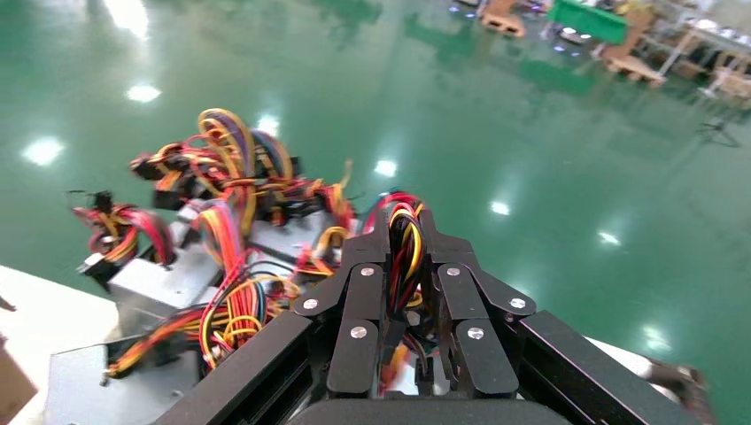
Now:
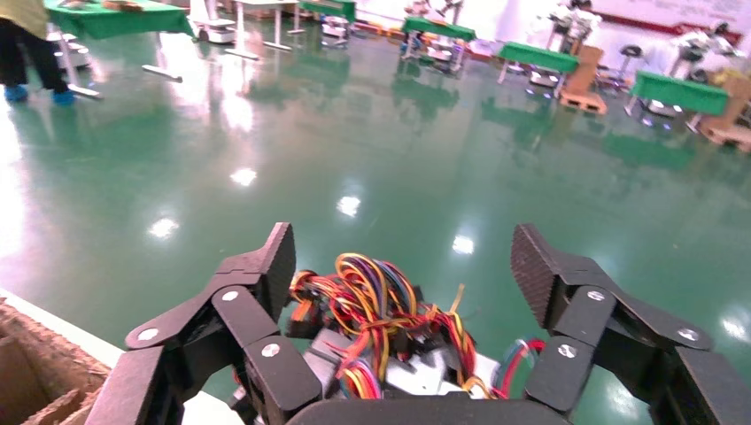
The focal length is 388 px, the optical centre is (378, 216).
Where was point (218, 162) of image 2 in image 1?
[104, 66]
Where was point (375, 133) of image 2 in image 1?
[293, 45]
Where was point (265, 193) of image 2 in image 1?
[170, 105]
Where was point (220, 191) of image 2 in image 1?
[112, 104]
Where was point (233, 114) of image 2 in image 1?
[118, 12]
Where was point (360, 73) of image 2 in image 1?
out of view
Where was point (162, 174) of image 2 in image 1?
[33, 81]
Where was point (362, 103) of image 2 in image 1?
[278, 11]
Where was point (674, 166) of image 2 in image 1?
[578, 92]
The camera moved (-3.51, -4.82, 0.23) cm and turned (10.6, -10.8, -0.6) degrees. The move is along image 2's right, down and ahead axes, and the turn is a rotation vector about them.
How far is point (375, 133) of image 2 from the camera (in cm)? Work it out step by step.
Match in image 1: (293, 45)
Lens distortion: small
Without the rotation = (293, 45) rotated by (-10.6, 10.8, 0.6) degrees = (372, 127)
Disparity in y = 127 - 133 = -6 px, too small to triangulate
Depth by eye ≈ 299.1 cm
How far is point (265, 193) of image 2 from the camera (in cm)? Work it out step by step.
Match in image 1: (170, 105)
Lens distortion: small
Without the rotation = (170, 105) rotated by (-10.6, 10.8, 0.6) degrees = (262, 184)
Disparity in y = 184 - 193 = -9 px, too small to triangulate
Depth by eye ≈ 219.1 cm
